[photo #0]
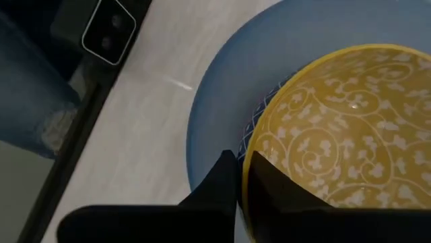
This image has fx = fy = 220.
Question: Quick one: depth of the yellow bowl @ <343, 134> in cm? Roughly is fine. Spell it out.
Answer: fourteen centimetres

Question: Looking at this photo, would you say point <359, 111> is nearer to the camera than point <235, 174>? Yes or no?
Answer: no

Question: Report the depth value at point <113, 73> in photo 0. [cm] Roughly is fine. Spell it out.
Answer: twenty centimetres

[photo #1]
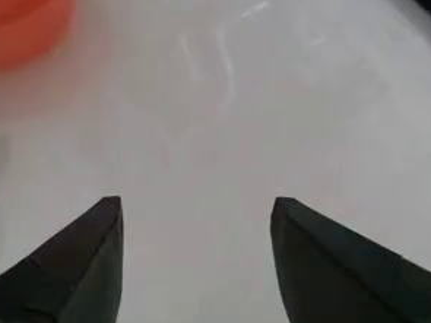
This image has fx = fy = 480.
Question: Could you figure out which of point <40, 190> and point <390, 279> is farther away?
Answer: point <40, 190>

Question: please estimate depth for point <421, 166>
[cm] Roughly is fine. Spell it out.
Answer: twenty-eight centimetres

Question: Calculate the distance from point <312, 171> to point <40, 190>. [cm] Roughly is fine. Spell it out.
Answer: fifteen centimetres

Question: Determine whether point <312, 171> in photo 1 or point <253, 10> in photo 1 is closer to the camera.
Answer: point <312, 171> in photo 1

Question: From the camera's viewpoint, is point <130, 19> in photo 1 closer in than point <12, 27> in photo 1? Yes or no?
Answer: no

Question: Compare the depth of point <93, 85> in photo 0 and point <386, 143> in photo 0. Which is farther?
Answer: point <93, 85> in photo 0

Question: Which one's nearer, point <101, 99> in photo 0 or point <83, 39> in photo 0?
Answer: point <83, 39> in photo 0

